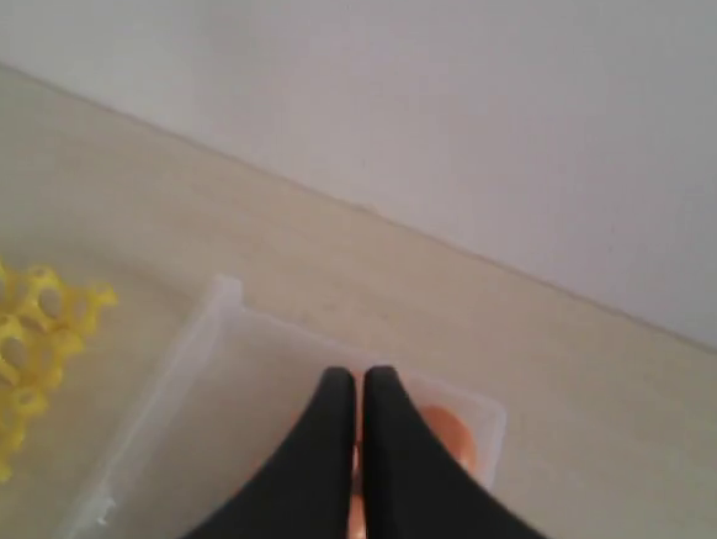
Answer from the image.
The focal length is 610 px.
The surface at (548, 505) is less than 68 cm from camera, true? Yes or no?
yes
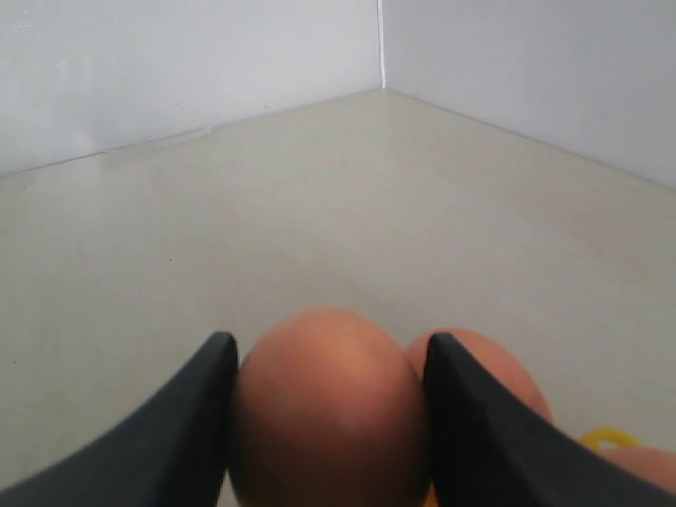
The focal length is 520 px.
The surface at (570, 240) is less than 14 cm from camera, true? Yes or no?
no
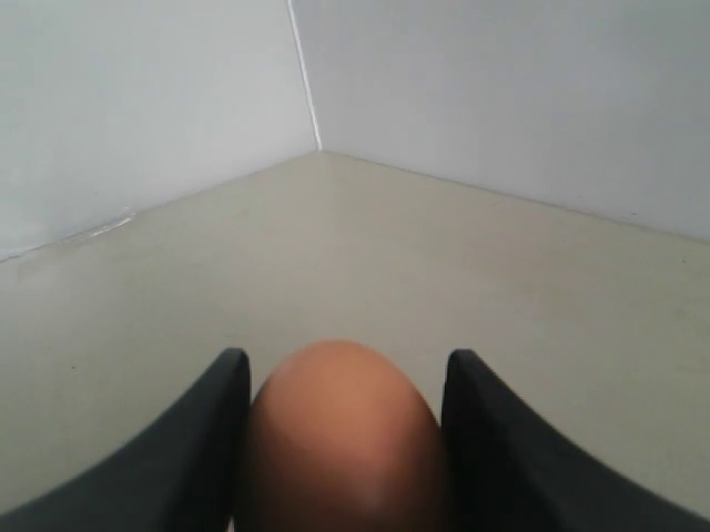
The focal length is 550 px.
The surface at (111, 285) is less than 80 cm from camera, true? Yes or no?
yes
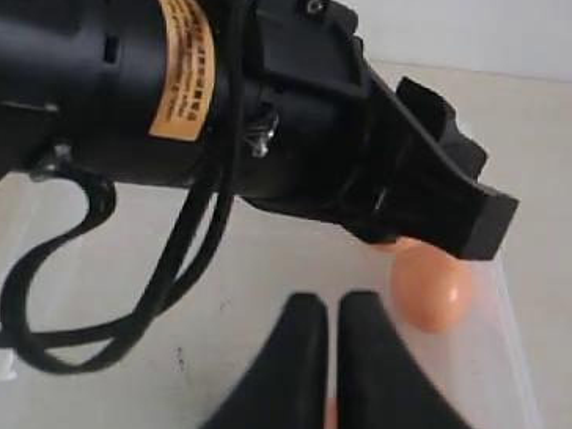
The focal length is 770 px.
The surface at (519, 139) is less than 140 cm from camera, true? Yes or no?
yes
